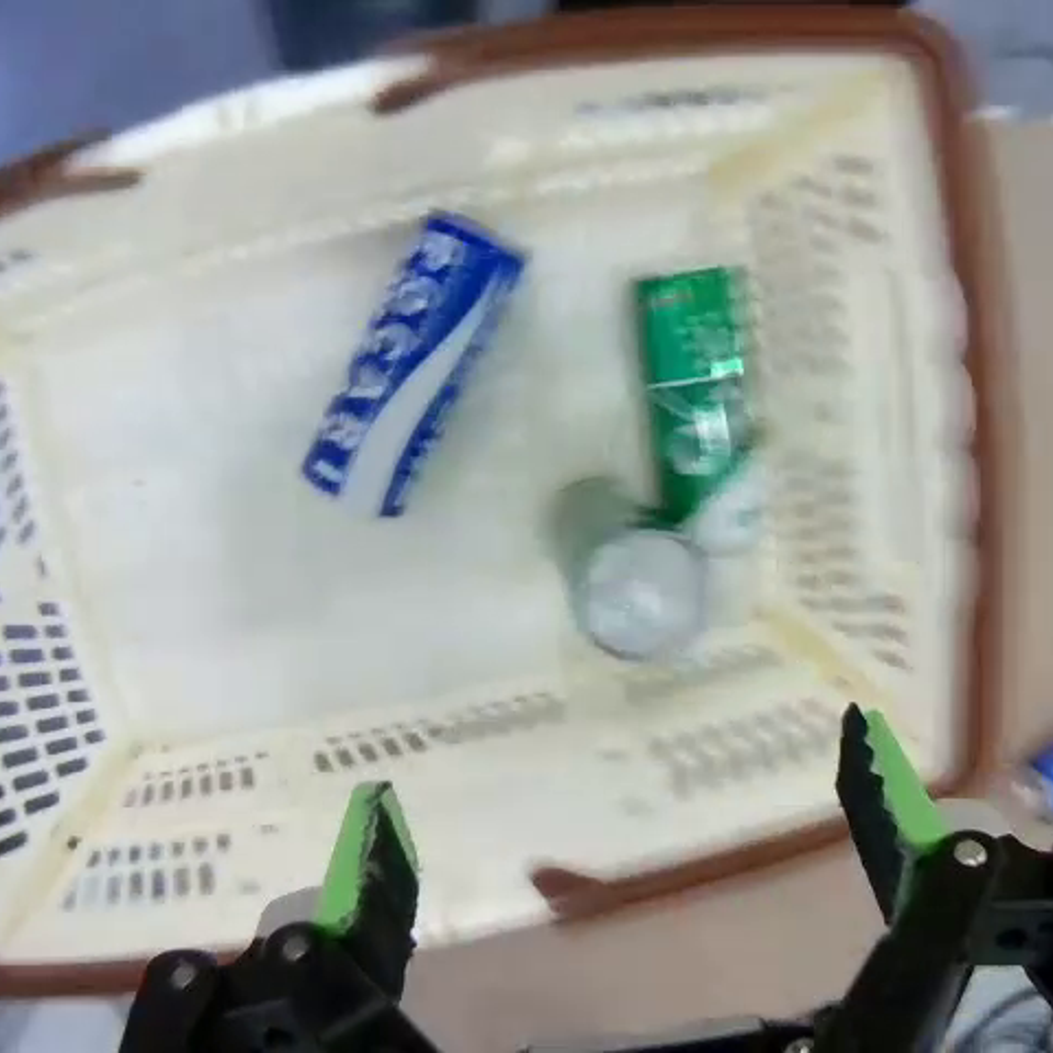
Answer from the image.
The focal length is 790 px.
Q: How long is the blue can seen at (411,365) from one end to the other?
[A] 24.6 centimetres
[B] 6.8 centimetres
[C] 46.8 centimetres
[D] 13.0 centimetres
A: D
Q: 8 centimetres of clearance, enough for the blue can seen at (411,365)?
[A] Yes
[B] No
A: A
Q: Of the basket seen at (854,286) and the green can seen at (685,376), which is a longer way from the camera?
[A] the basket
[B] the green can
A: B
